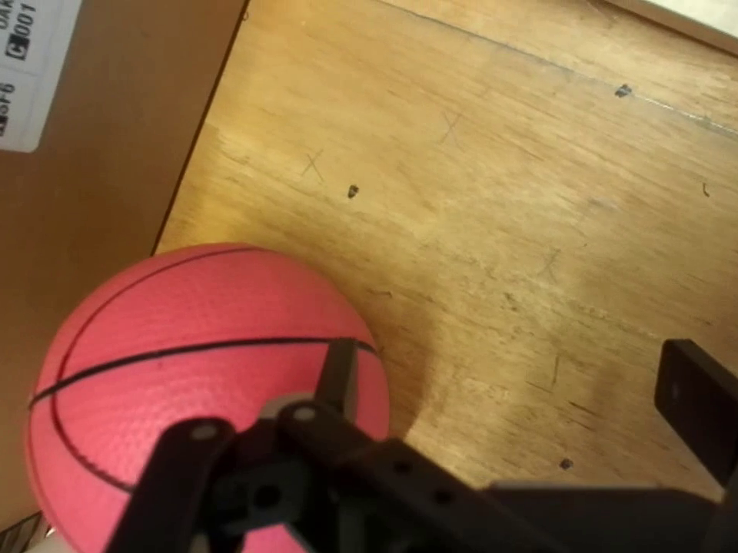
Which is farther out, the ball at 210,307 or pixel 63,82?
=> pixel 63,82
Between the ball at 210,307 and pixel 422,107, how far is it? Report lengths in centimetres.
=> about 12.4 centimetres
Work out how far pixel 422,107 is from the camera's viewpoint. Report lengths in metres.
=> about 0.234 metres
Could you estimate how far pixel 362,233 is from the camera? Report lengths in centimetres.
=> about 24.7 centimetres
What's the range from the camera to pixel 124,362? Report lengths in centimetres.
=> about 15.7 centimetres
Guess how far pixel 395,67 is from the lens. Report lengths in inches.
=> about 9.3 inches
